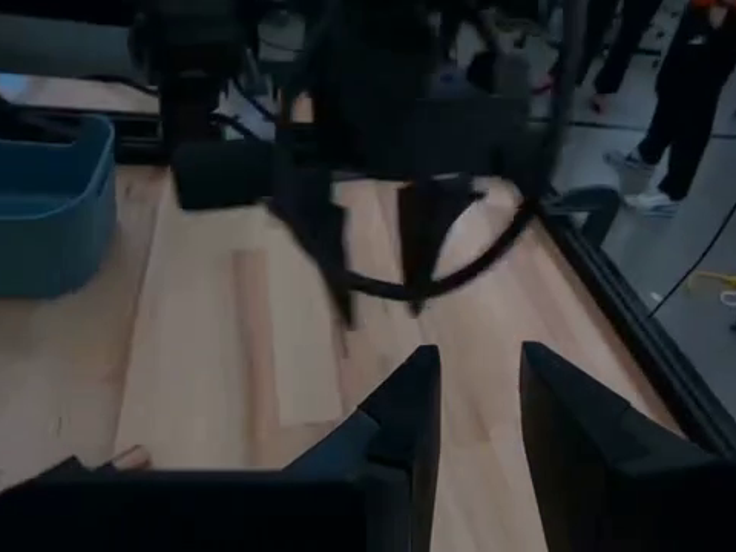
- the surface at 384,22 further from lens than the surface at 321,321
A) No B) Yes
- A) No
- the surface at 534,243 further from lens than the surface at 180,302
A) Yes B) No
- A) Yes
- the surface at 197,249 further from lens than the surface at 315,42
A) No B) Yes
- B) Yes
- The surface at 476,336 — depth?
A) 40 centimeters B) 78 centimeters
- A) 40 centimeters
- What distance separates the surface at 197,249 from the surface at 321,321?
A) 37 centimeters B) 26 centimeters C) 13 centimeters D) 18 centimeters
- C) 13 centimeters
